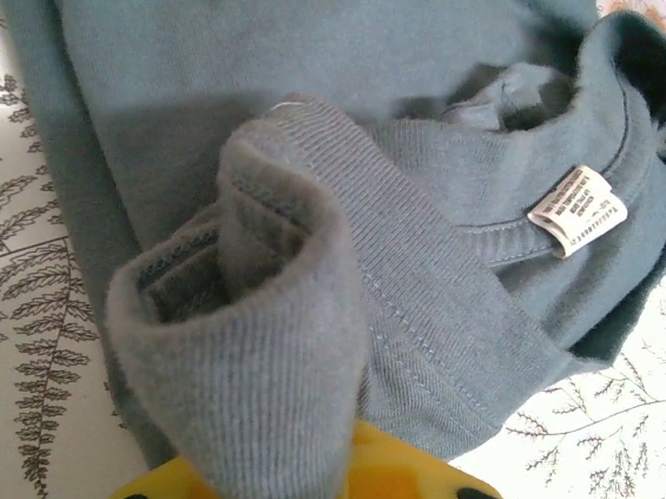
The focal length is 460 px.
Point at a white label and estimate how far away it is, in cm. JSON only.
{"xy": [578, 211], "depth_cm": 11.5}
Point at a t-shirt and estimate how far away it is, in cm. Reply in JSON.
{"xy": [266, 379], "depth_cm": 4.9}
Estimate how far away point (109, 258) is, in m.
0.105
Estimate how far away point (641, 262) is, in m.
0.141
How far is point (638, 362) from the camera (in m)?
0.217
